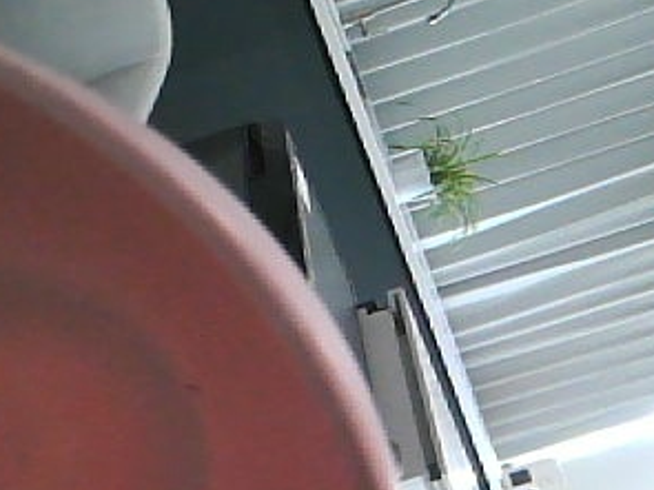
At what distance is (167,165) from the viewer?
0.380ft

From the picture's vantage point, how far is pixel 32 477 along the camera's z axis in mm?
174

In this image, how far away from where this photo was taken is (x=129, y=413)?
16.7 cm

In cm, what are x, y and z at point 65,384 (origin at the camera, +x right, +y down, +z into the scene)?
(-4.0, 2.1, 16.8)

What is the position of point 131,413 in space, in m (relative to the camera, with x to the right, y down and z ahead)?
(-0.030, 0.026, 0.167)

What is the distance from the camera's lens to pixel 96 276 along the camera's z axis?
156 mm

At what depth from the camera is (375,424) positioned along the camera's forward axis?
0.116 meters

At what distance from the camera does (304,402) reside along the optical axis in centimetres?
14.6

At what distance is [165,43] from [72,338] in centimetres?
100.1

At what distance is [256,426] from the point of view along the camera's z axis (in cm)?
15.5

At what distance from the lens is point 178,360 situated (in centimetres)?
16.0

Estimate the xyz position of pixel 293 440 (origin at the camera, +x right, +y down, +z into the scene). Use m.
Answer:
(-0.005, 0.027, 0.150)

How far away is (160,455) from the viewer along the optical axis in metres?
0.167
